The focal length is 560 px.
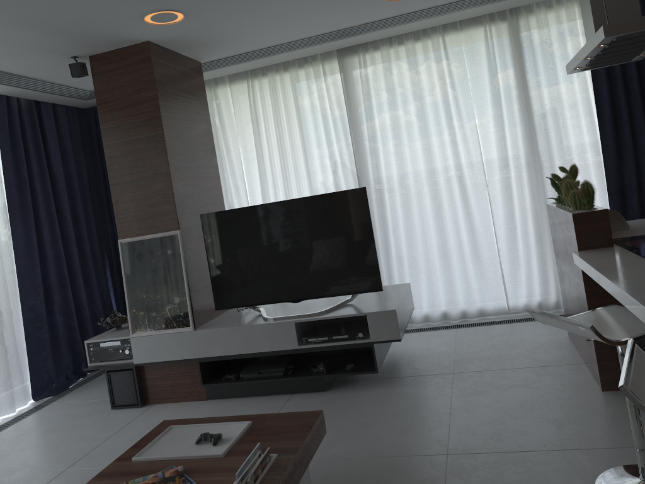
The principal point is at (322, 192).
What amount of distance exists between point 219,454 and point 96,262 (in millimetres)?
3856

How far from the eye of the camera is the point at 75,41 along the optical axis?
12.1ft

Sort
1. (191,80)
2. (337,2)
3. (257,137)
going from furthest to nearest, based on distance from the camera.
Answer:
(257,137)
(191,80)
(337,2)

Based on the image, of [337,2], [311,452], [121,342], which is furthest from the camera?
[121,342]

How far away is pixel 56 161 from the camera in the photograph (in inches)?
203

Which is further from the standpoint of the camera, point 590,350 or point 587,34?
point 587,34

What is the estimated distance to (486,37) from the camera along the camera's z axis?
4695 mm

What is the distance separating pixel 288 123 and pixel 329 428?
2.93 metres

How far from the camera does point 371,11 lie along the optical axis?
160 inches

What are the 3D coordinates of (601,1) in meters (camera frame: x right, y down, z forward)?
(1.59, -1.09, 3.17)

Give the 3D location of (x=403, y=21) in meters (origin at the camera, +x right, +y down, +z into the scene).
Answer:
(0.65, -1.36, 4.45)

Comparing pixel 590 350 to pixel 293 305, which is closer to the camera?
pixel 590 350

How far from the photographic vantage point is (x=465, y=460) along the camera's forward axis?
2498mm

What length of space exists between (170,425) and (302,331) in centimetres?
131

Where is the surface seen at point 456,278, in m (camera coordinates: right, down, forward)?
(1.18, 0.75, 4.89)

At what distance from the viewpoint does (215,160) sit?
463cm

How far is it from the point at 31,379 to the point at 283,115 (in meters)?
3.11

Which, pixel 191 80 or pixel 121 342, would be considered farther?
pixel 191 80

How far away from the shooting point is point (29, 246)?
471 centimetres

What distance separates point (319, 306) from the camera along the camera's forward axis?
13.0 ft

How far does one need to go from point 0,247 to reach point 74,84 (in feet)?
4.80

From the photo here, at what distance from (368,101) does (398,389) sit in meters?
2.52

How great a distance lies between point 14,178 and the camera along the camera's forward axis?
4723mm
